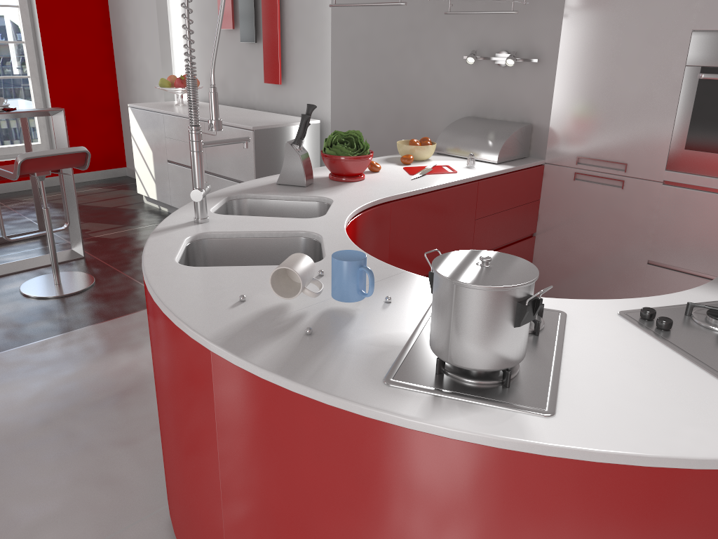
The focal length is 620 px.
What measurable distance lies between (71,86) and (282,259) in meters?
5.17

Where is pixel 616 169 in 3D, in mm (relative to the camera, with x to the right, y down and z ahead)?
(1243, -482, 3000)

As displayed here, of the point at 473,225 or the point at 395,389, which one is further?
the point at 473,225

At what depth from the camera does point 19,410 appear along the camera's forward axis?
255 centimetres

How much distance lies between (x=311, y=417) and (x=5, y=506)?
1.50 meters

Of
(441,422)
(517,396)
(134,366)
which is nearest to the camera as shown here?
(441,422)

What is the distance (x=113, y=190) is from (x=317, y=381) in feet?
18.4

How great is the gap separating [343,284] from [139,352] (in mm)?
1974

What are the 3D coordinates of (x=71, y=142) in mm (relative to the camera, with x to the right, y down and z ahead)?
(-2898, -1274, 6261)

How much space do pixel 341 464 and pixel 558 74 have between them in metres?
2.58

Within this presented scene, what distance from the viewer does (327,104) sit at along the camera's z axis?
15.1 ft

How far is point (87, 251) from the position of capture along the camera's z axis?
14.5 ft

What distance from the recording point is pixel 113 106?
6462 millimetres

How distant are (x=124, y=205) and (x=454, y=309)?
511 centimetres

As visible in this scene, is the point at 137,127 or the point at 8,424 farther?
the point at 137,127

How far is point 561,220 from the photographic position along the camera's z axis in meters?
3.26

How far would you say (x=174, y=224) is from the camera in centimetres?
203

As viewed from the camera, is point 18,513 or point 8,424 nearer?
point 18,513

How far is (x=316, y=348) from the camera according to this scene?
1241 millimetres

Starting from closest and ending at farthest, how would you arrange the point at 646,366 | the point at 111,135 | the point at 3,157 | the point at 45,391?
the point at 646,366 < the point at 45,391 < the point at 3,157 < the point at 111,135

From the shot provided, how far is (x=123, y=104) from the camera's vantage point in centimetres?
646

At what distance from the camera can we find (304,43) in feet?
15.2

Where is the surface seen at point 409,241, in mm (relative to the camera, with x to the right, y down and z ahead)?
(210, -119, 2604)
